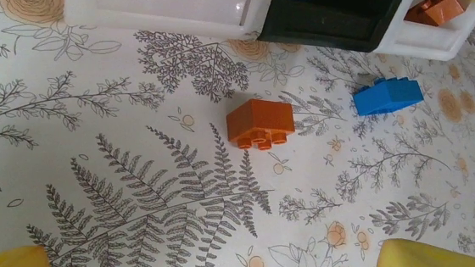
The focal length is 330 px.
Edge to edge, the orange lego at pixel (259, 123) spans 1.7 inches.
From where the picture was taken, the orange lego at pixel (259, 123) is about 7.8 inches away.
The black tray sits 9.5 inches from the camera.
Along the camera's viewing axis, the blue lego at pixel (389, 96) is 10.3 inches out.
